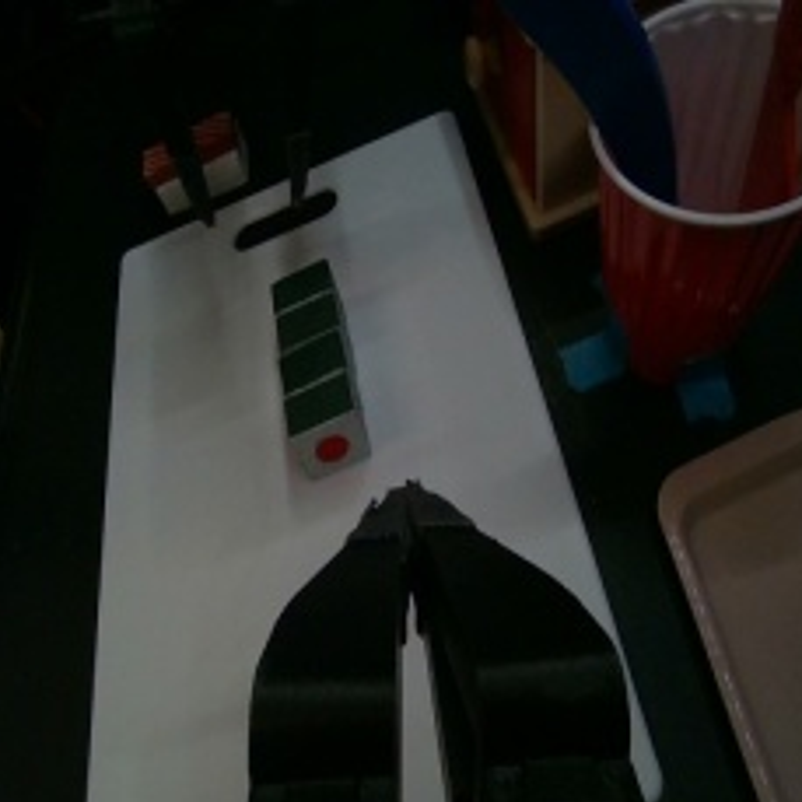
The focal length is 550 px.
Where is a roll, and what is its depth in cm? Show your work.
Location: (316, 369)
Edges: (281, 376), (353, 362)
Apparent size = sqrt((353 - 281)**2 + (376 - 362)**2) = 73 px
Physical size ~ 4.0 cm
Depth = focal length * physical size / apparent size = 550 * 4.0 / 73 = 30.1 cm
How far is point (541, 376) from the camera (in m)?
0.30
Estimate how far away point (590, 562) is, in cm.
25.9
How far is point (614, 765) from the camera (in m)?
0.07
